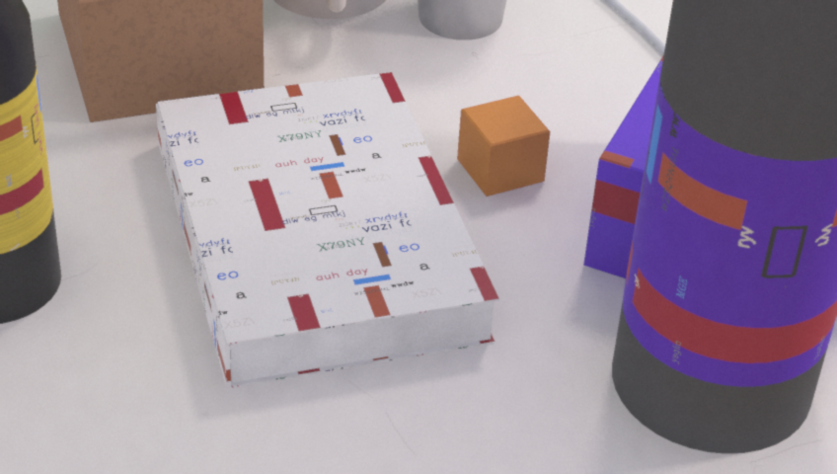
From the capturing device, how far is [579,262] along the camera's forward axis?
2.611ft

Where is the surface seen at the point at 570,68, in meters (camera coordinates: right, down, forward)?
(0.083, -0.092, 0.919)

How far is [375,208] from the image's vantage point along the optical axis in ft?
2.549

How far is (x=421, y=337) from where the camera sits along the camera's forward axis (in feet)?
2.422

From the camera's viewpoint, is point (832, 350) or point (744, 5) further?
point (832, 350)

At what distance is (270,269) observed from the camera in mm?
742

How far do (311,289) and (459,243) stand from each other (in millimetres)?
74

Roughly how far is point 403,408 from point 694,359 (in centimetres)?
12.7

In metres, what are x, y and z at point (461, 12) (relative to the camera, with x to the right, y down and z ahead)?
(0.024, -0.123, 0.922)

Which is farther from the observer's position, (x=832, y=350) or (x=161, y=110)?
(x=161, y=110)

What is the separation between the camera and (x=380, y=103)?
0.841 m

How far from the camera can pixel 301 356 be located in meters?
0.725

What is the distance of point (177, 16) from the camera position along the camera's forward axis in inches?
32.94

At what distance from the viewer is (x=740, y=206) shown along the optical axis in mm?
623

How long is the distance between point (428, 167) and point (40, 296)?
19.1 cm

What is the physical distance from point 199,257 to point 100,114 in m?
0.148

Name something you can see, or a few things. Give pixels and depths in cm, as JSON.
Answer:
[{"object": "cube", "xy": [502, 145], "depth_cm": 81.2}]

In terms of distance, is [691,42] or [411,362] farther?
[411,362]
